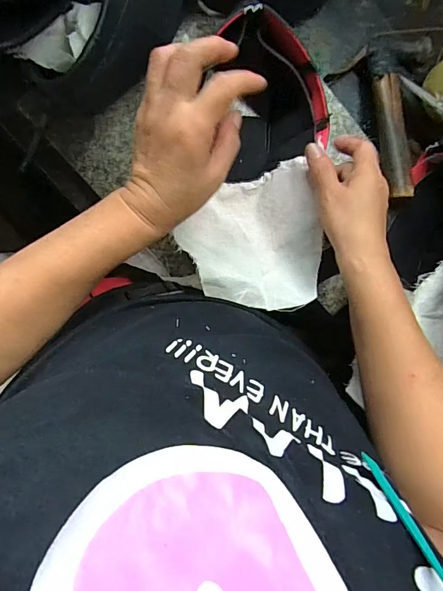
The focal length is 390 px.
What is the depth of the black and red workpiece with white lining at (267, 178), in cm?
39.4
